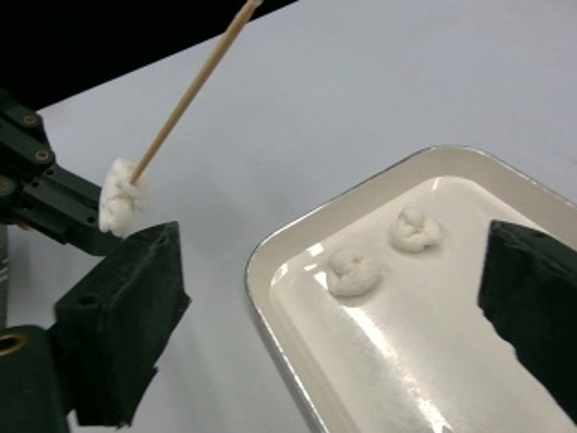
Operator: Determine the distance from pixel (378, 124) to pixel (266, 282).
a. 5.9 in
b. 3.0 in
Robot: a.
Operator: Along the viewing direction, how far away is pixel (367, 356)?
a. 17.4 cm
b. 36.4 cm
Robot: a.
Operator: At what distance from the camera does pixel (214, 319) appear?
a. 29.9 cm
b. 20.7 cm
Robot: b.
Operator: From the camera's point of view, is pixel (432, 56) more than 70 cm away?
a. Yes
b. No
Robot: b.
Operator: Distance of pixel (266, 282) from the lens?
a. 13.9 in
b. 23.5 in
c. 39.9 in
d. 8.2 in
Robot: d.
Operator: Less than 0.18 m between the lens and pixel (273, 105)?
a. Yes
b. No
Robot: b.
